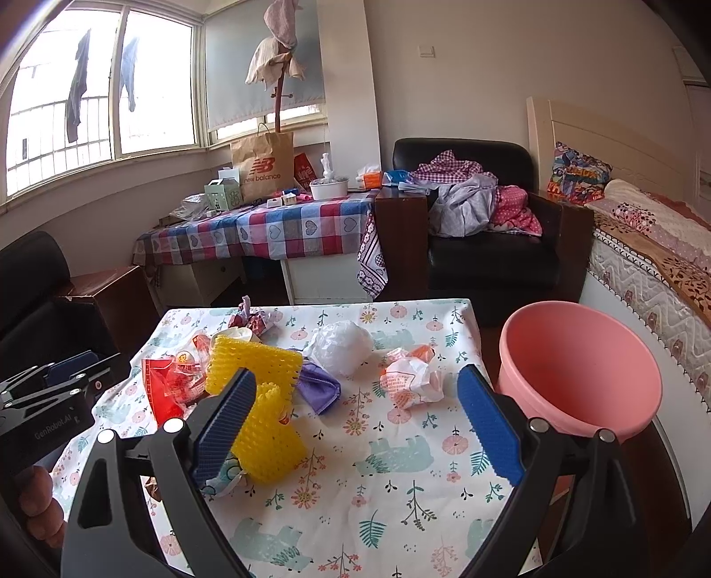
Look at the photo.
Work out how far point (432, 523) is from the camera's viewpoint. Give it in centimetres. Looks like 14 centimetres.
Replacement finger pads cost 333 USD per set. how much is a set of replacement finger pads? 333 USD
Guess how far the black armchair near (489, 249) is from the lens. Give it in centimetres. I'd estimate 93 centimetres.
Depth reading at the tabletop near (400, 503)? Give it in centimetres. About 16 centimetres.
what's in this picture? A gripper with blue pads reaches over a table with a floral and animal print cloth holding crumpled wrappers and yellow bubble-textured material, with a pink tub, a bed, dark armchairs and a cluttered desk by the windows around it.
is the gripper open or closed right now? It's open
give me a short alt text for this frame An open gripper facing a table of crumpled wrappers and plastic in a lived-in room.
